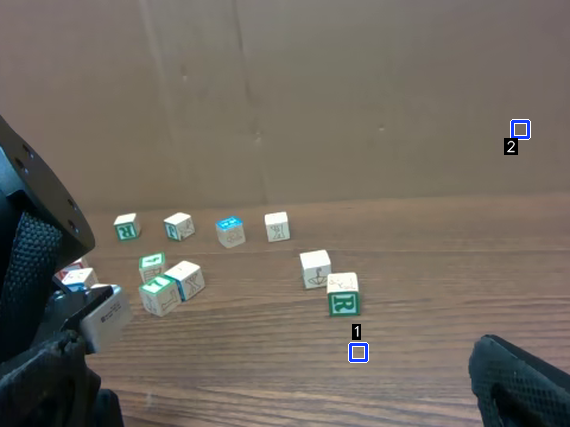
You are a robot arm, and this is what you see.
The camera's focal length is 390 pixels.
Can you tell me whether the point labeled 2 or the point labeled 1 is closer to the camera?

The point labeled 1

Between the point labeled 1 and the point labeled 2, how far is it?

42.1 cm

